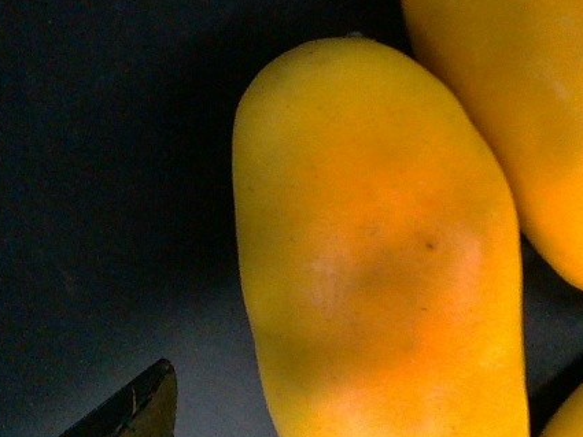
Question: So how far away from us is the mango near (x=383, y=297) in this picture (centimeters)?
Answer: About 10 centimeters.

